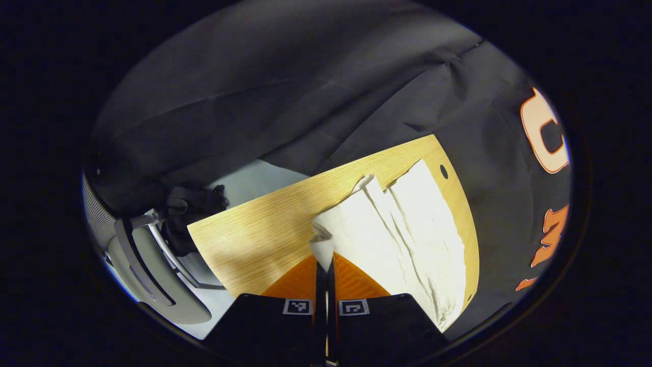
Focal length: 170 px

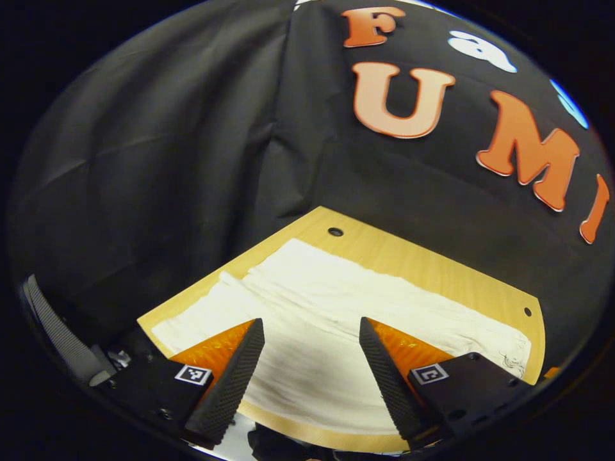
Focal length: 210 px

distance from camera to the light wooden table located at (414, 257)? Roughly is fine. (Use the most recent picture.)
approximately 66 cm
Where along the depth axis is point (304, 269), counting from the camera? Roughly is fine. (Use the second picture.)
approximately 55 cm
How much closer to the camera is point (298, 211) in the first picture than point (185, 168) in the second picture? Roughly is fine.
38 cm
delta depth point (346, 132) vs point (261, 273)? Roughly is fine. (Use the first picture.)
approximately 49 cm
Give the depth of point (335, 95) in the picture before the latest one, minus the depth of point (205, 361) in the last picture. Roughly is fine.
39 cm
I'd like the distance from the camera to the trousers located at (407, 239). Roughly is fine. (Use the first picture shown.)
approximately 25 cm
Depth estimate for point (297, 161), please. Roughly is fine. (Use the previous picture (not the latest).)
approximately 91 cm
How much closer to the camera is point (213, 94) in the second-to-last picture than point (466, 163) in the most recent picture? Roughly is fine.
16 cm
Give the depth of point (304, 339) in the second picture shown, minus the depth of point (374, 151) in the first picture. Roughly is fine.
-26 cm
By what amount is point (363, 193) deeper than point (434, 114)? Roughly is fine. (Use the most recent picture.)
approximately 30 cm
